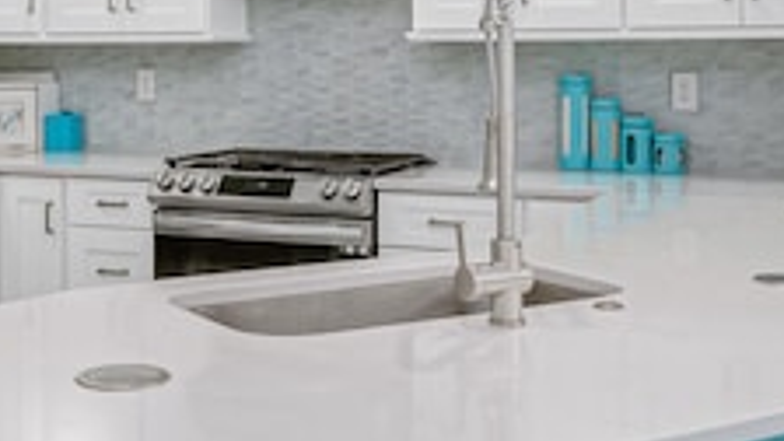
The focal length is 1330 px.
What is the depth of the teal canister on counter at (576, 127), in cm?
466.8
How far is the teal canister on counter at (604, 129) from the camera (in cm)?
461.7
